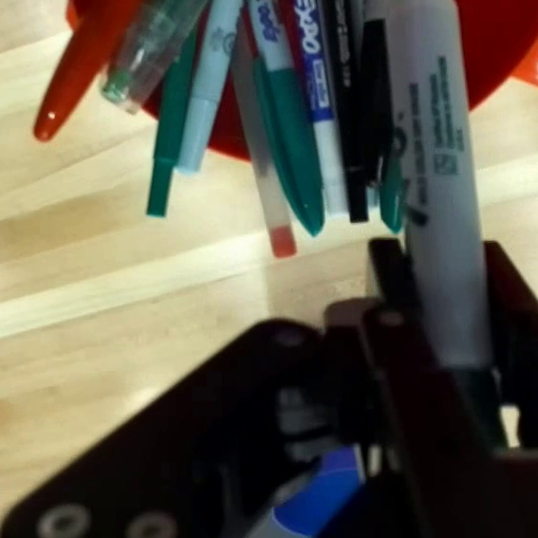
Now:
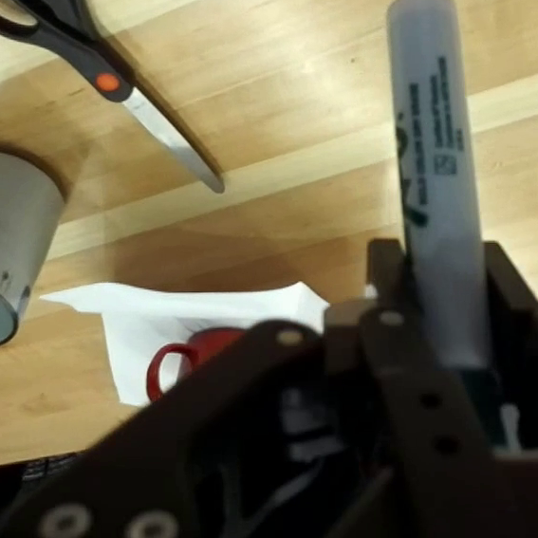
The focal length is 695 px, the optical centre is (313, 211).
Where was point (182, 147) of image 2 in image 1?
out of view
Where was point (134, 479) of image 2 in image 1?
on the gripper
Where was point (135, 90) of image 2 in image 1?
out of view
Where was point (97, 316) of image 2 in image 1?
out of view
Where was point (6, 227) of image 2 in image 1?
out of view
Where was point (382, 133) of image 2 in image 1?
out of view
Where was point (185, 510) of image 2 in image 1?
on the gripper
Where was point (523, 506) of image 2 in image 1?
on the gripper
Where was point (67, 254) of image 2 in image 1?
out of view
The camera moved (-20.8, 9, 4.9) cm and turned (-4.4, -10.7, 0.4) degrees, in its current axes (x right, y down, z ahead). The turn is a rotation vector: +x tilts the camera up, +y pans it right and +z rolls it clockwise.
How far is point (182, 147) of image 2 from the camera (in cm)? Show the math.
Match in image 1: out of view, so can't triangulate
Estimated depth ≈ 39.3 cm
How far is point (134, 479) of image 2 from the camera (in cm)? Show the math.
Match in image 1: it moves with the camera, so can't triangulate
Estimated depth ≈ 8.7 cm
